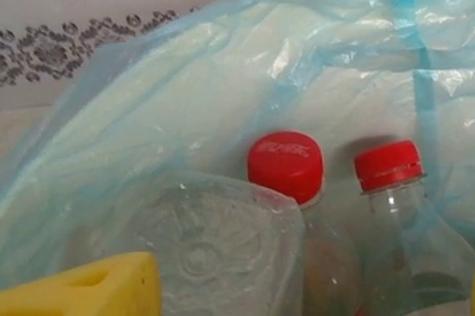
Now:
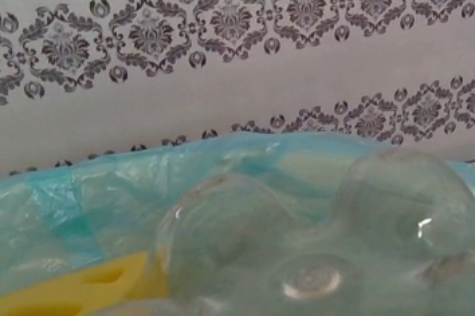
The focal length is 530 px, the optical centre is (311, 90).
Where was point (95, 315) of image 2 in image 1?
on the gripper
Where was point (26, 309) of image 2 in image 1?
on the gripper
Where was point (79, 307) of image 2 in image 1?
on the gripper
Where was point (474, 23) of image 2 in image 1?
out of view
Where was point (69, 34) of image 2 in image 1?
out of view
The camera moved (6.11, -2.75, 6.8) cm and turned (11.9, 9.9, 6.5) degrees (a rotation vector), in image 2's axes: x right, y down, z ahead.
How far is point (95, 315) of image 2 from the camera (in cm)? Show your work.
In image 1: it moves with the camera, so can't triangulate
Depth by eye ~ 6.9 cm
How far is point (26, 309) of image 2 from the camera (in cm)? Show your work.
In image 1: it moves with the camera, so can't triangulate
Depth by eye ~ 7.2 cm
